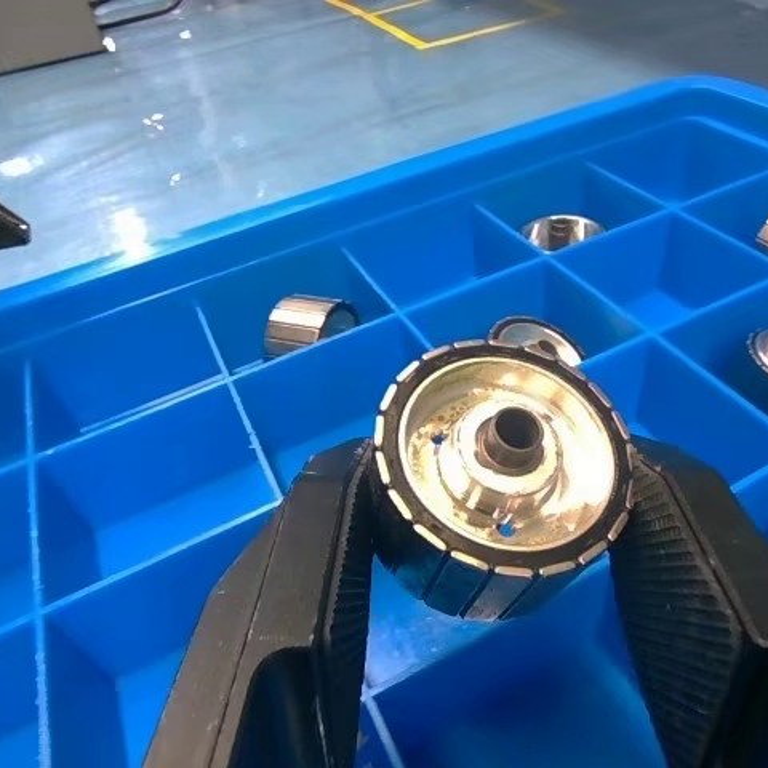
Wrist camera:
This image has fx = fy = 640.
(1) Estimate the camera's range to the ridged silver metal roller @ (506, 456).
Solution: Seen from the camera, the ridged silver metal roller @ (506, 456) lies at a depth of 7.9 centimeters.
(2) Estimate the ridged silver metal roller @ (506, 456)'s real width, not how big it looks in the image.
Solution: Measured across, the ridged silver metal roller @ (506, 456) comes to 3.3 centimeters.
